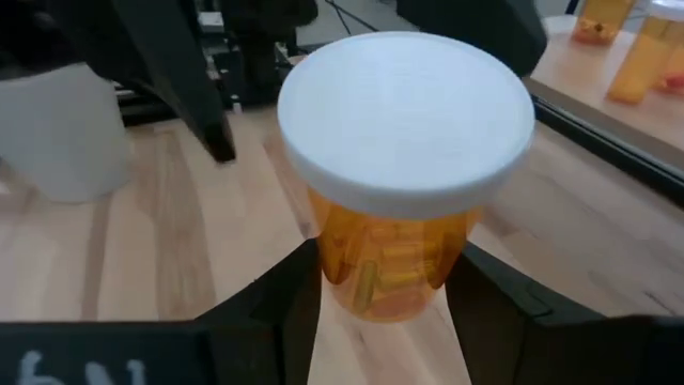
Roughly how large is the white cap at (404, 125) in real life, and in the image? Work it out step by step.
Actual size ≈ 4.4 cm
Opposite edges: (280, 125), (533, 125)
Size in the image = 533 - 280 = 253 px
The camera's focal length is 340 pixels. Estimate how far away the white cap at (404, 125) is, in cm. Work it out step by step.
Depth = focal length * actual size / size in the image = 340 * 4.4 / 253 = 5.9 cm
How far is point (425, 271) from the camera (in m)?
0.08
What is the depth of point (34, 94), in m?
0.29
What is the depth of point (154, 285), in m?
0.30
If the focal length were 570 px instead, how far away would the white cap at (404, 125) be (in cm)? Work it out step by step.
Depth = focal length * actual size / size in the image = 570 * 4.4 / 253 = 9.9 cm
